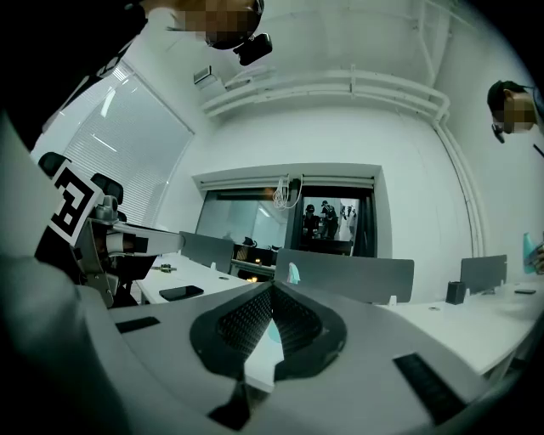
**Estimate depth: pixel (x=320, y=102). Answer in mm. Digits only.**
1333

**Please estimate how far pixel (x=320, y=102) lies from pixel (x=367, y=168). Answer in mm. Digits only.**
1231

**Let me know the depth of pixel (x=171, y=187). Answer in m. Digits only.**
1.340

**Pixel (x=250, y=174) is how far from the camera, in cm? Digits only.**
137.5

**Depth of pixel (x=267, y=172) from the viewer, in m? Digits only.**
1.282

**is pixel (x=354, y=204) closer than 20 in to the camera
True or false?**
False

